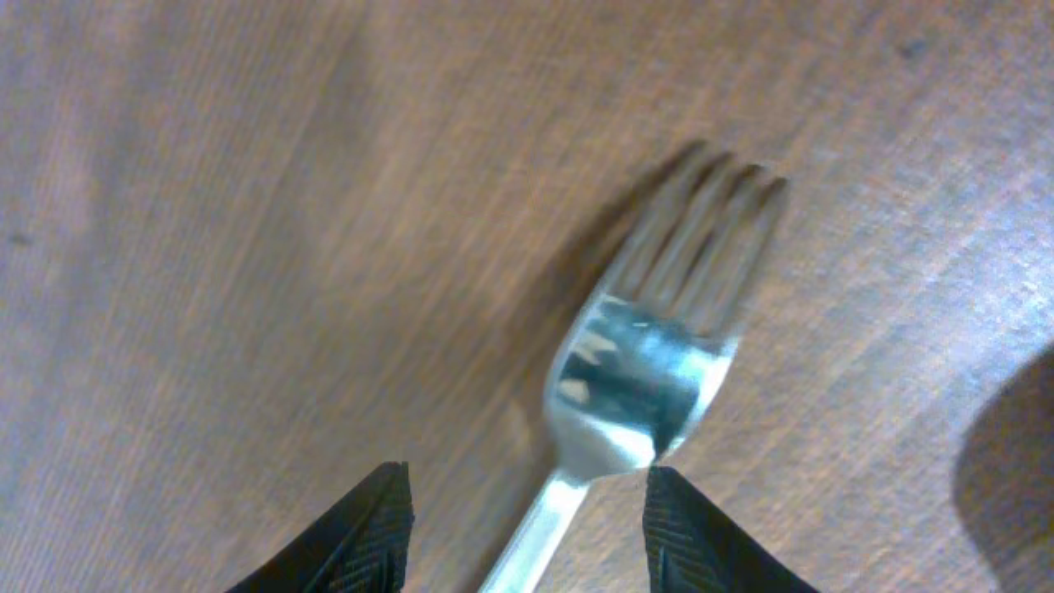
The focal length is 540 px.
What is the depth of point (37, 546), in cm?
17.5
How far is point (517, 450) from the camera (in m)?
0.123
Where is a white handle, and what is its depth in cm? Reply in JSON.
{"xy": [524, 569], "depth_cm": 12.6}
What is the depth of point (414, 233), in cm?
12.2
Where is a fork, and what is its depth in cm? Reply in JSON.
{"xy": [643, 361], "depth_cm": 10.8}
